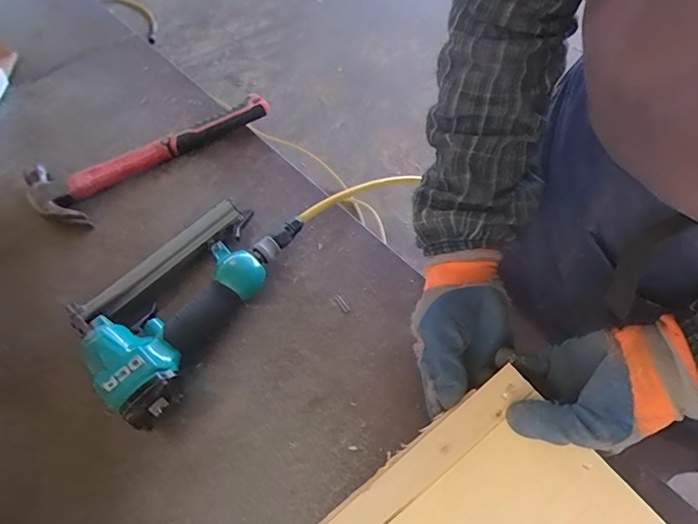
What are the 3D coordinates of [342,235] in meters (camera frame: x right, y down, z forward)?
(-0.008, -0.032, 0.544)

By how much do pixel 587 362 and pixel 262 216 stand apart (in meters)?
0.39

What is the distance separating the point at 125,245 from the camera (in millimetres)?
557

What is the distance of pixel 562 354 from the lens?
1.292ft

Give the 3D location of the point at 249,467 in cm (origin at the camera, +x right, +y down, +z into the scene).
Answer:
(-9.4, 19.3, 41.7)

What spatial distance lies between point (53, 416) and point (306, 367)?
27.1cm

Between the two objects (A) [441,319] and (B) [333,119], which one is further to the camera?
(B) [333,119]

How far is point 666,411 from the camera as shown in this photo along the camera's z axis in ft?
1.05

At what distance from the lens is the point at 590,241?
43.0 cm

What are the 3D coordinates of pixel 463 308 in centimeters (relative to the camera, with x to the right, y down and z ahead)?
(10.4, 4.2, 40.2)

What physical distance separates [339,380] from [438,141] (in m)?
0.25

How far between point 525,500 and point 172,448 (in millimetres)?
320

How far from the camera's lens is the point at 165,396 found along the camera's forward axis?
0.42m

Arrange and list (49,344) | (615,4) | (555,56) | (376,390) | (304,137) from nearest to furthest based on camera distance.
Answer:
(615,4)
(555,56)
(376,390)
(49,344)
(304,137)

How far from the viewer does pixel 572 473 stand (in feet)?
1.13

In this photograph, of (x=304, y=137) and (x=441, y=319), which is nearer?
(x=441, y=319)

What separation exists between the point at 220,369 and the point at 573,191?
0.40 metres

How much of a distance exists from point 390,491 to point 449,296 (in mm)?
169

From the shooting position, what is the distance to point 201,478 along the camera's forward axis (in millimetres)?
417

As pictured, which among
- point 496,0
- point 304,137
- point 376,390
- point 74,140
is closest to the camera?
point 496,0

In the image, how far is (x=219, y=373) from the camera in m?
0.47

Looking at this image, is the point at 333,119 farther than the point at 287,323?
Yes

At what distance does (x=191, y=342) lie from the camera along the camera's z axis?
46.5 centimetres
